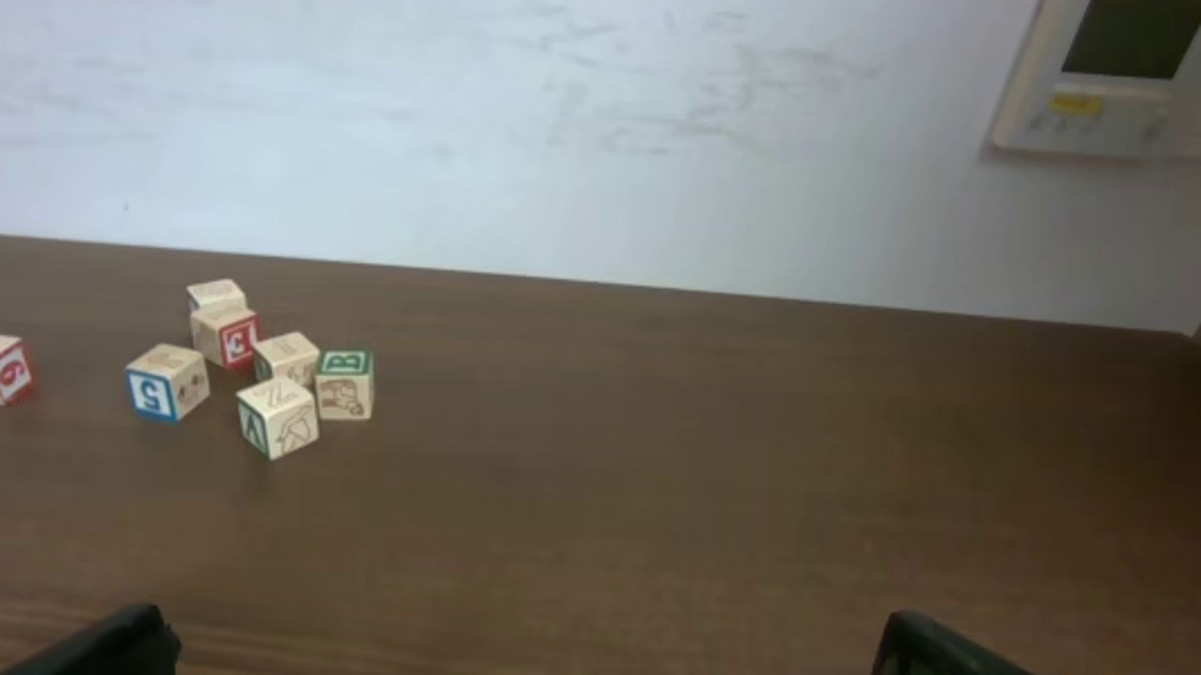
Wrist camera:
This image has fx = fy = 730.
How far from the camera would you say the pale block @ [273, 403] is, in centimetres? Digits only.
38.3
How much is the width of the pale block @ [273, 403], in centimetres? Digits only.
4.2
